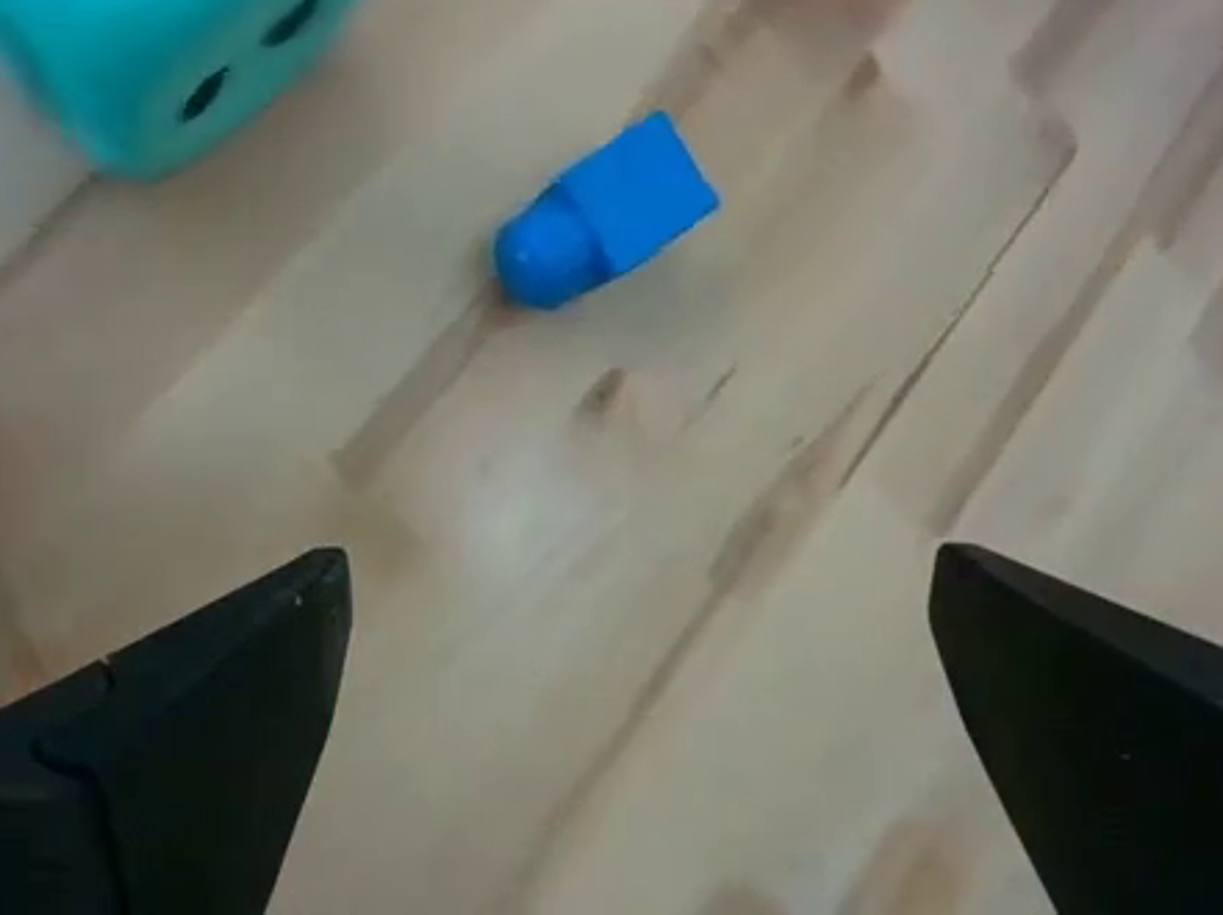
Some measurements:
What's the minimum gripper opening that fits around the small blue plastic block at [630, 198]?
It measures about 3.1 centimetres.
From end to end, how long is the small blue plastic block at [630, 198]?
Roughly 6.3 centimetres.
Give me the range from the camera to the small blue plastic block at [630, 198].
The camera is 24.2 centimetres from the small blue plastic block at [630, 198].
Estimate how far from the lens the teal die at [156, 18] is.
It's roughly 16.6 centimetres from the lens.
